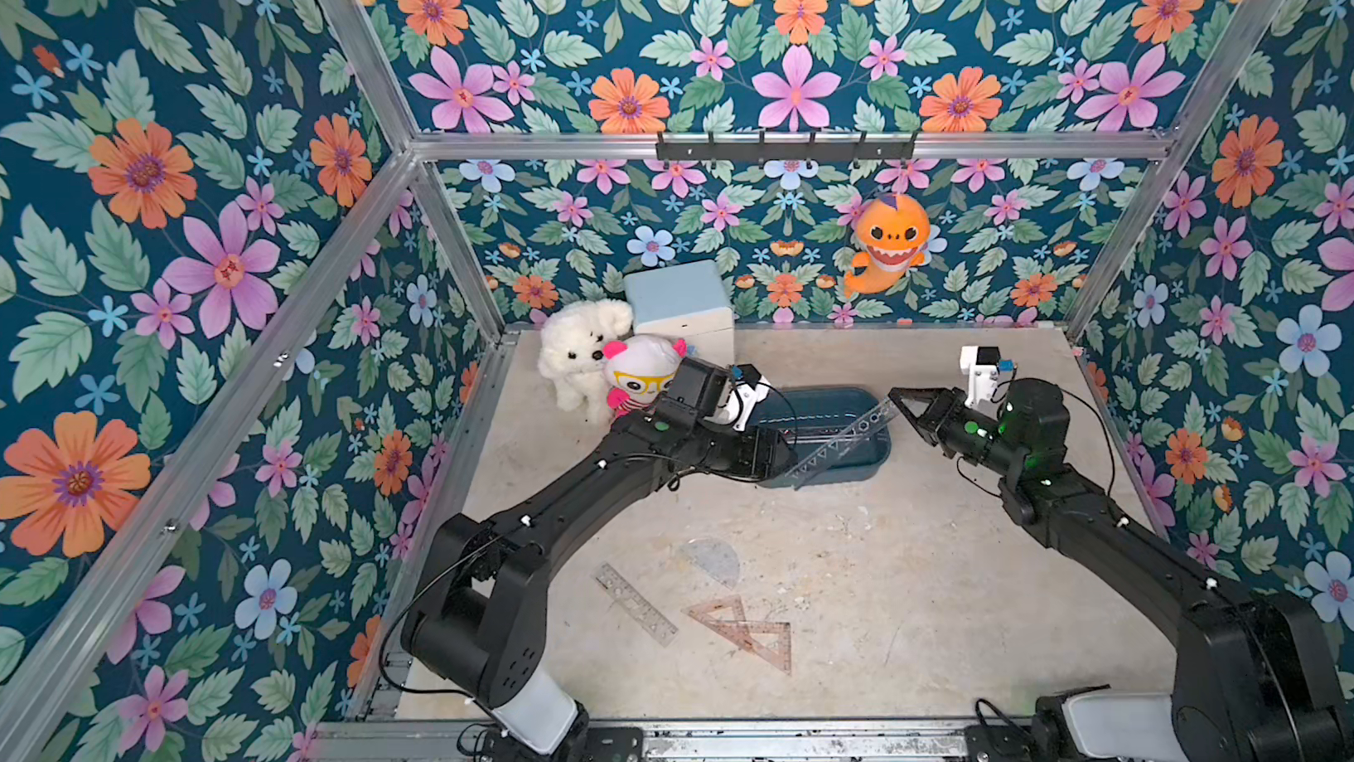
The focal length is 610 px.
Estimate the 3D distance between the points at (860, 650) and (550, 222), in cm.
86.4
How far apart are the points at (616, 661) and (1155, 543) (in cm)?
66.8
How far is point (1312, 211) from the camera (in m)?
0.741
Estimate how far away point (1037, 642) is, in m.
0.845
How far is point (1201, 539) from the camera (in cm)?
92.8
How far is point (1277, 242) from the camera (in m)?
0.792
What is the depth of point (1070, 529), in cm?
59.7
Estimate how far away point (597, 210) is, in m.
1.063
